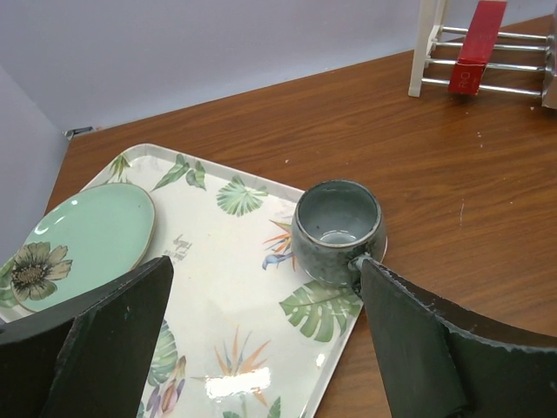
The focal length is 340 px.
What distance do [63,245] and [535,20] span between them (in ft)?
2.850

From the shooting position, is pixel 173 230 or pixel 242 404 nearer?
pixel 242 404

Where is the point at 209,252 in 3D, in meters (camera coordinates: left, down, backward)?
(0.092, 0.050, -0.419)

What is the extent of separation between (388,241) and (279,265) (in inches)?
5.08

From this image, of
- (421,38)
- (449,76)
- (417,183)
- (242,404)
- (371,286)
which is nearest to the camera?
(371,286)

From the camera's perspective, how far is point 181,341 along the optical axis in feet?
1.172

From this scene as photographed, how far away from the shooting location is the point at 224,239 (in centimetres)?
42.7

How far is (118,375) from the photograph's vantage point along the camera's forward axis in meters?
0.100

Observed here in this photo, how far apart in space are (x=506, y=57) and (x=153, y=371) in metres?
0.682

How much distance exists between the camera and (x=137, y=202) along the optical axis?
0.472 meters

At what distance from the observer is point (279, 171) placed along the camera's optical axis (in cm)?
49.2

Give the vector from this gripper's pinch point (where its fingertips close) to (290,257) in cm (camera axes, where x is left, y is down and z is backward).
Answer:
(-1.5, 2.9, -24.8)

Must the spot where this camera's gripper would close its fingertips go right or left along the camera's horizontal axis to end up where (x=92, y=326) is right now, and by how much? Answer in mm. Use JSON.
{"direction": "left", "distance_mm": 40}

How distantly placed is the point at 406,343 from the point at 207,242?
0.358m

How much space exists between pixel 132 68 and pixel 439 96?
1.740 ft

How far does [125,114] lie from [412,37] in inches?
22.79

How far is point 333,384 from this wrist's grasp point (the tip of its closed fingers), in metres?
0.221

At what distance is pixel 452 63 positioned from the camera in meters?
0.542

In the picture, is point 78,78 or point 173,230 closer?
point 173,230

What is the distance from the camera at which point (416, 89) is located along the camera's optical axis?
528 mm

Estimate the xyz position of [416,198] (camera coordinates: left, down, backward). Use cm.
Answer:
(-16.6, -1.7, -42.3)

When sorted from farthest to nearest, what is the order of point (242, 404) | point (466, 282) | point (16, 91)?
point (16, 91) > point (466, 282) > point (242, 404)

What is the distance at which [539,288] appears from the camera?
0.332 m

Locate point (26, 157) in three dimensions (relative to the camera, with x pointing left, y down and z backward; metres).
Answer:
(0.439, -0.093, -0.571)

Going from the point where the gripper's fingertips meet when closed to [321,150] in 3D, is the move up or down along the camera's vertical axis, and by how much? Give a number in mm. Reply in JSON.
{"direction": "up", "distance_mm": 116}

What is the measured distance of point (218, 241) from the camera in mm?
426

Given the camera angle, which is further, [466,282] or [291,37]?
[291,37]
